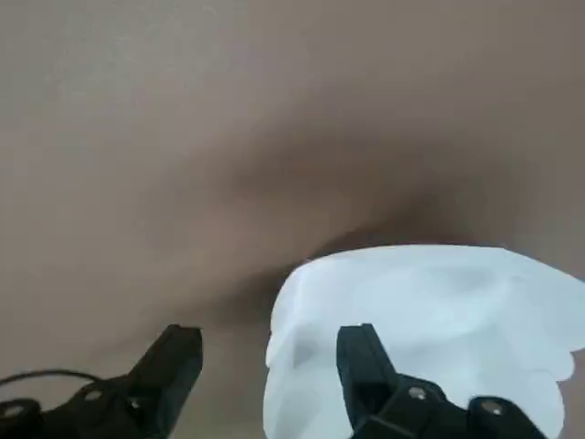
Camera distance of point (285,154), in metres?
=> 0.163 metres
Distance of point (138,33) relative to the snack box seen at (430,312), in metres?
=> 0.184 metres
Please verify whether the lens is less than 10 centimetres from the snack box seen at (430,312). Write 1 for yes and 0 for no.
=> 0
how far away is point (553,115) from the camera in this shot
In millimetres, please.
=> 164 millimetres
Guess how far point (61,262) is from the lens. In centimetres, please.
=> 17.3 centimetres
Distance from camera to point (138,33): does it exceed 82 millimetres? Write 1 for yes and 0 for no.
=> 1
